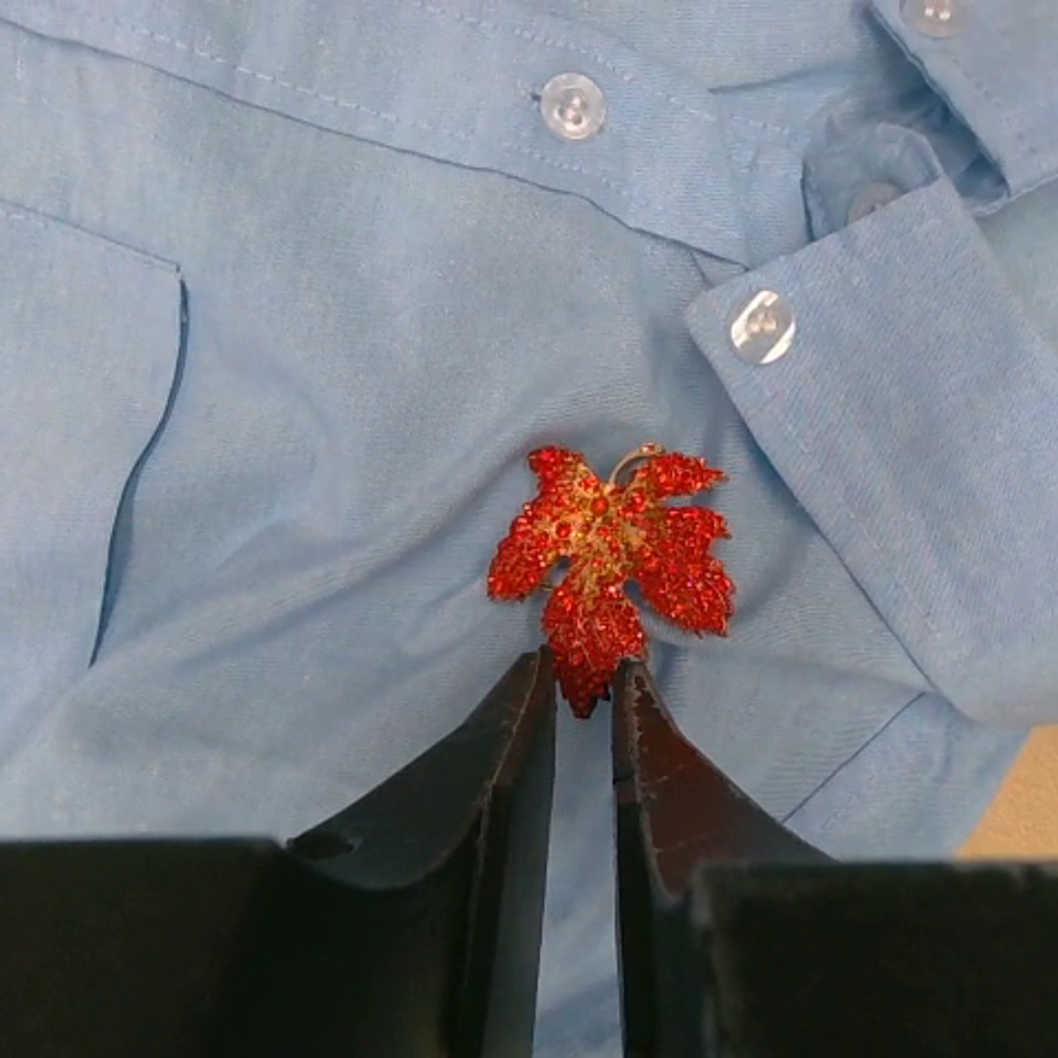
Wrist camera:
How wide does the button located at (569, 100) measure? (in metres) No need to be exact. The button located at (569, 100): about 0.01 m.
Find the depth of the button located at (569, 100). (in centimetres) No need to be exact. About 15 cm from the camera.
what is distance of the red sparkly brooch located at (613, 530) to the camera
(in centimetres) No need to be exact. It's 15 cm away.
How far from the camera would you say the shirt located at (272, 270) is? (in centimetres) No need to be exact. About 15 cm.
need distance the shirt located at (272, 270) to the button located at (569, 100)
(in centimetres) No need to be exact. The distance is about 6 cm.
